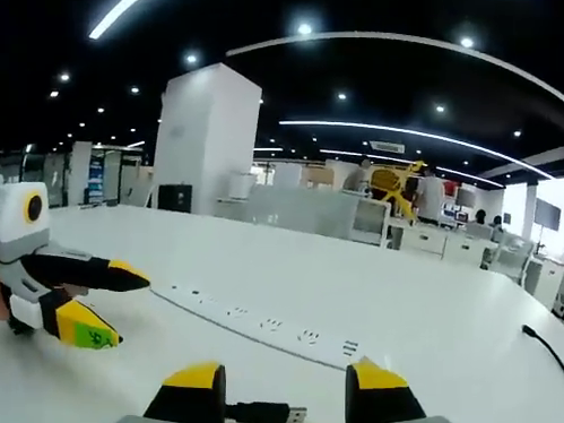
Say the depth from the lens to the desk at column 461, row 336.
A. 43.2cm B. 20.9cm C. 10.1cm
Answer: B
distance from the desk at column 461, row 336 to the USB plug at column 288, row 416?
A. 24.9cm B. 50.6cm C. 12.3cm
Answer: A
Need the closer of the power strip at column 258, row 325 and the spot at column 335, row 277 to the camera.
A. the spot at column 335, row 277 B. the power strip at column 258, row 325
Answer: B
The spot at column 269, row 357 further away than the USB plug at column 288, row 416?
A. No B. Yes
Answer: B
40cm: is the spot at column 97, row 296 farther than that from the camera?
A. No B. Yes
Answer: A
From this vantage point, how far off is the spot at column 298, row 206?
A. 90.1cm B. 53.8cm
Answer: A
